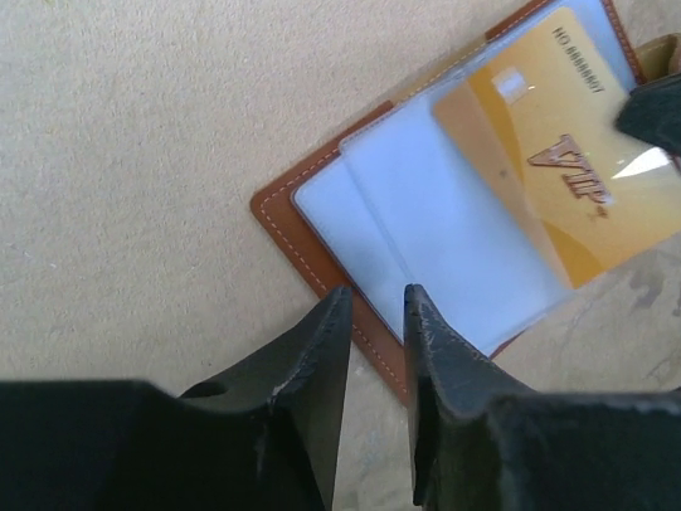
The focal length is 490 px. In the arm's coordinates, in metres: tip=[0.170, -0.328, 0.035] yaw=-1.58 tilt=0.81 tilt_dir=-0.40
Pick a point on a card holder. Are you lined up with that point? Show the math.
Card holder: at (324, 183)
Going straight down, the gripper lands at: (359, 282)
Error right in the picture ~ -0.011 m
Error up in the picture ~ 0.034 m
Picture right, in the arm's axes = (cos(yaw), sin(yaw)) = (cos(-1.58), sin(-1.58)) = (-0.009, -1.000)
Picture up, in the arm's axes = (-sin(yaw), cos(yaw)) = (1.000, -0.009)
Move = error right * picture right + error up * picture up = -0.011 * (-0.009, -1.000) + 0.034 * (1.000, -0.009) = (0.034, 0.011) m
Goal = tip + move = (0.170, -0.328) + (0.034, 0.011) = (0.204, -0.317) m
Distance to move = sqrt(0.034**2 + 0.011**2) = 0.036 m
Lined up (within 0.02 m)? 0.036 >= 0.02, so no
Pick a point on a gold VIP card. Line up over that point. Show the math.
Gold VIP card: at (594, 195)
Going straight down, the gripper lands at: (359, 282)
Error right in the picture ~ 0.076 m
Error up in the picture ~ 0.029 m
Picture right, in the arm's axes = (cos(yaw), sin(yaw)) = (cos(-1.58), sin(-1.58)) = (-0.009, -1.000)
Picture up, in the arm's axes = (-sin(yaw), cos(yaw)) = (1.000, -0.009)
Move = error right * picture right + error up * picture up = 0.076 * (-0.009, -1.000) + 0.029 * (1.000, -0.009) = (0.028, -0.076) m
Goal = tip + move = (0.170, -0.328) + (0.028, -0.076) = (0.198, -0.404) m
Distance to move = sqrt(0.028**2 + (-0.076)**2) = 0.081 m
Already lined up (within 0.02 m)? 0.081 >= 0.02, so no
